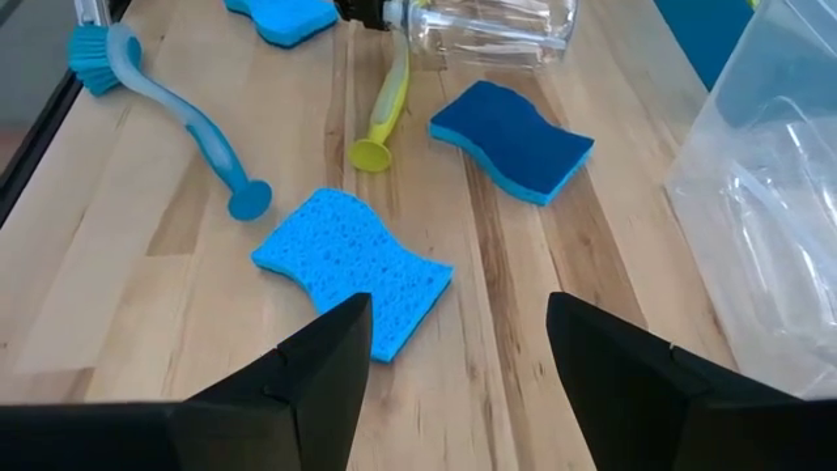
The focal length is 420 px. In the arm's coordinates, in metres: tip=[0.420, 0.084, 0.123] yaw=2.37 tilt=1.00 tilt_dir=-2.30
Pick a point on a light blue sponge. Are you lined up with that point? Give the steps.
Light blue sponge: at (353, 267)
Going straight down, the gripper lands at: (463, 423)
Gap right in the image ~ -0.060 m
Gap up in the image ~ 0.080 m
Image right, in the arm's axes = (cos(yaw), sin(yaw)) = (cos(2.37), sin(2.37)) = (-0.717, 0.697)
Image up, in the arm's axes = (-sin(yaw), cos(yaw)) = (-0.697, -0.717)
Move = gap right * image right + gap up * image up = -0.060 * (-0.717, 0.697) + 0.080 * (-0.697, -0.717) = (-0.013, -0.099) m
New position = tip + move = (0.420, 0.084) + (-0.013, -0.099) = (0.407, -0.015) m
Length of the move = sqrt((-0.013)**2 + (-0.099)**2) = 0.100 m
Lined up (within 0.02 m)? 0.100 >= 0.02, so no
